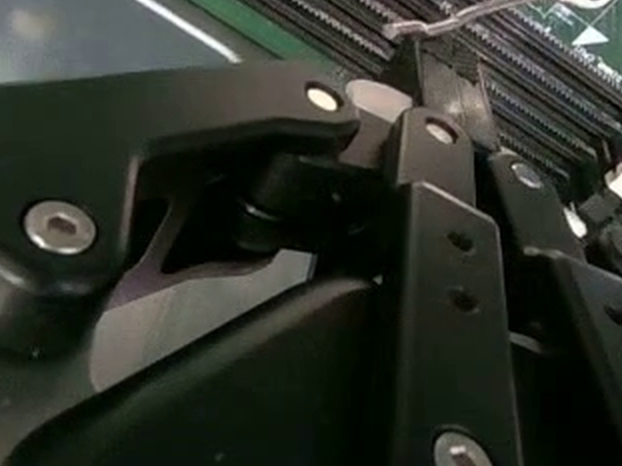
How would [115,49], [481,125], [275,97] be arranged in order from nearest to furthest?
[275,97], [481,125], [115,49]

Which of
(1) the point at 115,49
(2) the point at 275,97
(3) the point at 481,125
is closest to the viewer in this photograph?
(2) the point at 275,97

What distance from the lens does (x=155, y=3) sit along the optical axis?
190 mm

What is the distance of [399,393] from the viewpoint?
0.073 m

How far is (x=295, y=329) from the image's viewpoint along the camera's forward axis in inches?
3.33

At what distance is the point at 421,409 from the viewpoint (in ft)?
0.235

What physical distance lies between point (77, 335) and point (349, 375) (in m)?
0.027

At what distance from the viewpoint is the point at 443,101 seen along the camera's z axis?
0.471ft

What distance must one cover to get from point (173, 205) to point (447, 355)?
43mm

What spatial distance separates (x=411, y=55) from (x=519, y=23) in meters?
0.049

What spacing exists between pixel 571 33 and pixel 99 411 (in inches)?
6.27

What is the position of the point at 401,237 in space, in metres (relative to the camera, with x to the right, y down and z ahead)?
(0.011, 0.000, 0.094)

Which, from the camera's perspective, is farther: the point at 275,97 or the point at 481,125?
the point at 481,125

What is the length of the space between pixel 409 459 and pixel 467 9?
14.2 cm

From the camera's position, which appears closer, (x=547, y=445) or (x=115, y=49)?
(x=547, y=445)

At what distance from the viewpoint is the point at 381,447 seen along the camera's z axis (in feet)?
0.228

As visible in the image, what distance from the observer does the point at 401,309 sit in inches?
3.25

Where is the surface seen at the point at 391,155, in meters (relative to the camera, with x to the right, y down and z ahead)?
(0.012, -0.012, 0.119)

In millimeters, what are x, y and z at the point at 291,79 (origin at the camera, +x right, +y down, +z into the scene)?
(-3, -23, 116)

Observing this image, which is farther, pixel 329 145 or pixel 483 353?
pixel 329 145

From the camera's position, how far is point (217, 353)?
78 millimetres

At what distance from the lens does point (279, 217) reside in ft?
0.380

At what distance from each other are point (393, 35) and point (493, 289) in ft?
0.375
